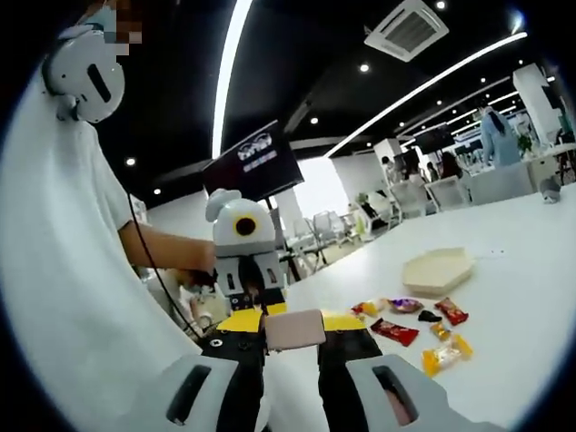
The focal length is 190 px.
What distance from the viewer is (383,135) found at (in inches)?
208.18

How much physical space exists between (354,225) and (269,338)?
4647mm

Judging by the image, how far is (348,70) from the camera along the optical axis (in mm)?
2278

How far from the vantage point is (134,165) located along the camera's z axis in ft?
8.883

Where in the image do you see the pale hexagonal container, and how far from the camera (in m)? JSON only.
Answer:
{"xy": [436, 270], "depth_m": 0.375}

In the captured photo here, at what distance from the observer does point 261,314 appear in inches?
3.85

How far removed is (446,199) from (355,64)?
7.728 ft

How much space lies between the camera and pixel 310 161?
5.632 meters

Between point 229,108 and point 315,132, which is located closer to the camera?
point 229,108

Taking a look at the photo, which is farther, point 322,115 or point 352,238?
point 352,238

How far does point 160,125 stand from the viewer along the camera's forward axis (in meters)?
2.200

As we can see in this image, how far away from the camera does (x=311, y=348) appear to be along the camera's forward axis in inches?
12.52

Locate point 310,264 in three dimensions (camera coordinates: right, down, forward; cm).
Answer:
(28.2, 61.8, 238.0)

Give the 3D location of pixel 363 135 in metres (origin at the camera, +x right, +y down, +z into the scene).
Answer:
(2.275, -2.454, 5.141)

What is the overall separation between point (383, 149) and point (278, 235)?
603.1 cm

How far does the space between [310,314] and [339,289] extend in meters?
0.540

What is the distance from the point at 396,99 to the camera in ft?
10.428
